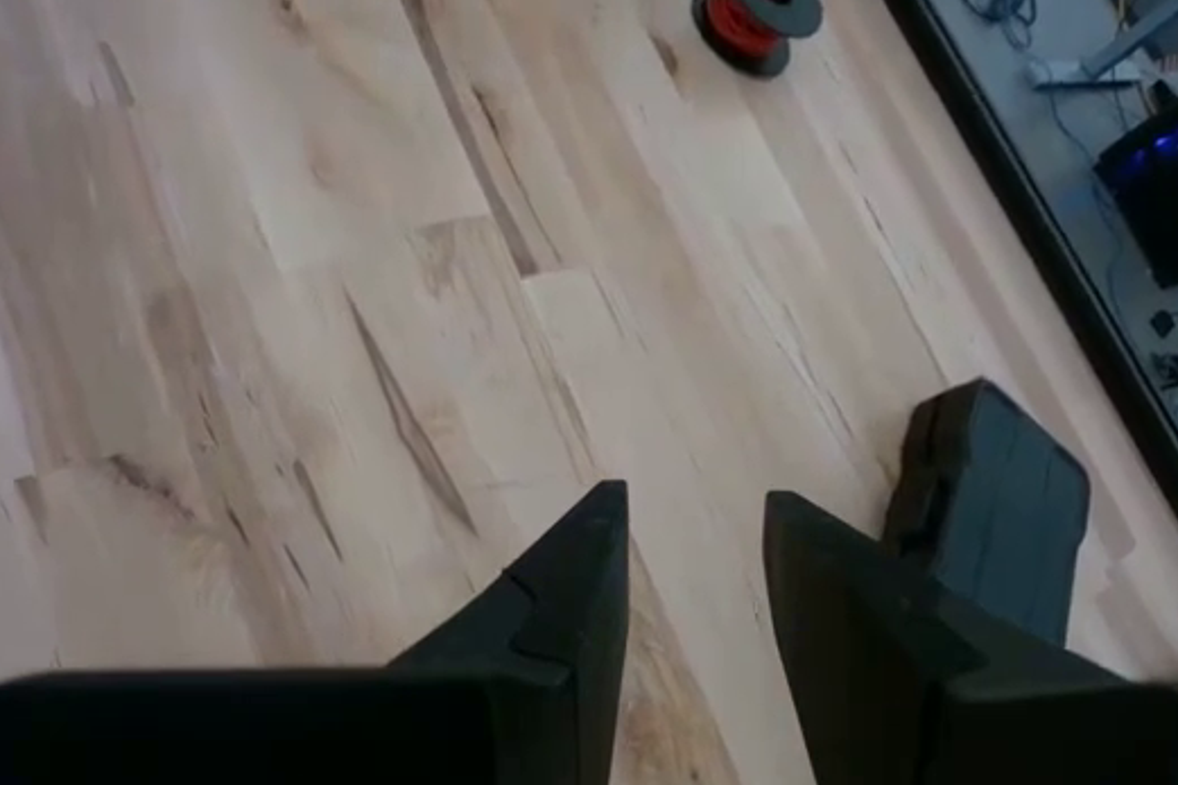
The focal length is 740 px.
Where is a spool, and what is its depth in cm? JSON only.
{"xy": [756, 26], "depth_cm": 40.1}
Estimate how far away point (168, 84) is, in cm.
27.1
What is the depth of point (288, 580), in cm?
23.1
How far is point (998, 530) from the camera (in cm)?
32.4
